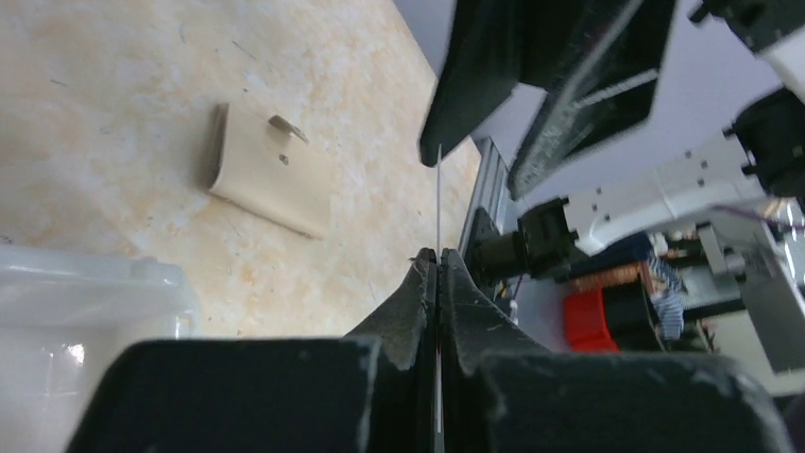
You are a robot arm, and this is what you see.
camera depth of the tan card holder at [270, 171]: 0.338m
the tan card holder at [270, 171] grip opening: 0.104m
